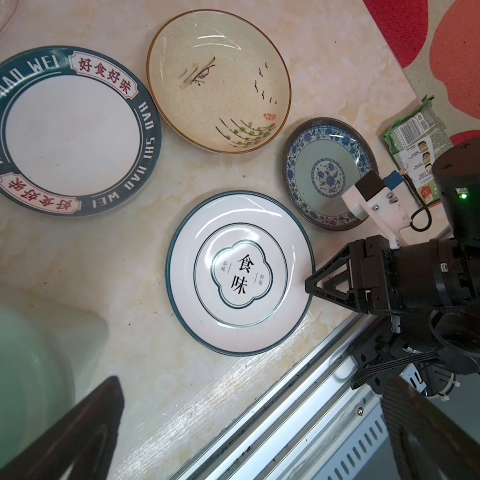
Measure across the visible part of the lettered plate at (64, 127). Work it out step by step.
Physical span ≈ 18.0 cm
Edges: (58, 215), (69, 47)
Span in pixels = sqrt((69 - 58)^2 + (215 - 47)^2) = 168 px
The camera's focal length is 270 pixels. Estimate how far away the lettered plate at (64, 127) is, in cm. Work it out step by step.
Depth = focal length * physical span / span in pixels = 270 * 18.0 / 168 = 28.9 cm
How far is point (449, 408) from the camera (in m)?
0.385
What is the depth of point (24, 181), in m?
0.277
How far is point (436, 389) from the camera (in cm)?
38.1
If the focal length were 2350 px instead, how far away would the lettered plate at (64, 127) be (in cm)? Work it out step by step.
Depth = focal length * physical span / span in pixels = 2350 * 18.0 / 168 = 251.8 cm
